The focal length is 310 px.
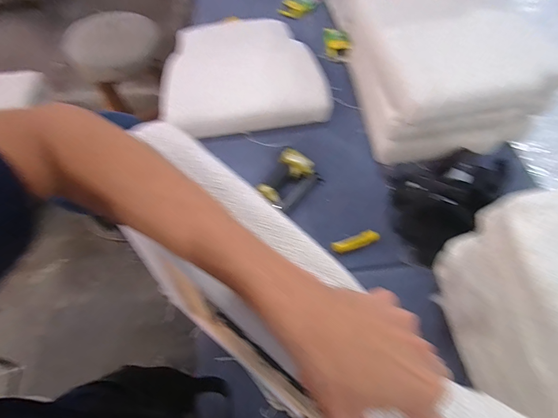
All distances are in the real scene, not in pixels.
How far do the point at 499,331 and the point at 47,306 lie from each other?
6.170 feet

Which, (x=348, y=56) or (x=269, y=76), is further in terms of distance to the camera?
(x=348, y=56)

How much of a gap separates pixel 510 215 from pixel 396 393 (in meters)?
0.400

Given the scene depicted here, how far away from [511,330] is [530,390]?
3.18 inches

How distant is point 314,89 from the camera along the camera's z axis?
40.68 inches

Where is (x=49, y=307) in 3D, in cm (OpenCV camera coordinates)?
(-116.7, 50.3, 154.9)

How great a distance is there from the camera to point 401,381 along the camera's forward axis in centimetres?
19.2

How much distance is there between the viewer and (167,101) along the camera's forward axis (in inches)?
37.82

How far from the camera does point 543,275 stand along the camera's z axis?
1.341ft

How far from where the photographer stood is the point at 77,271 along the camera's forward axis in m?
1.602

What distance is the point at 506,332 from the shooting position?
488mm

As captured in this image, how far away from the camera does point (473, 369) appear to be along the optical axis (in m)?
0.595

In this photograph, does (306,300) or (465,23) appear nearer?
(306,300)

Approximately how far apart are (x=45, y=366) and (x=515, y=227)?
1.953 metres

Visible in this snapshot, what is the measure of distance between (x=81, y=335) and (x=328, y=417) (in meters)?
1.807

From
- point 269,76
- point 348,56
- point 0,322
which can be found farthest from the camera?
point 0,322

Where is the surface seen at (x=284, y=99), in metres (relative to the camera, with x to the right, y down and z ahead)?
(0.017, -0.368, 1.024)

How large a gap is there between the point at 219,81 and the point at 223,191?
34.76 inches

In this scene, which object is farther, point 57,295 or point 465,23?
point 57,295

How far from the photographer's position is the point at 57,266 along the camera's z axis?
1561mm

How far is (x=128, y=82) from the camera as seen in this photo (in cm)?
182.2

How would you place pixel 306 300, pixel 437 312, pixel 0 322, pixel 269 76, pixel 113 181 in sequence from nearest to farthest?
pixel 306 300 → pixel 113 181 → pixel 437 312 → pixel 269 76 → pixel 0 322

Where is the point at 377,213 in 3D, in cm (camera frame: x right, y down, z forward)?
(26.2, 1.1, 81.0)
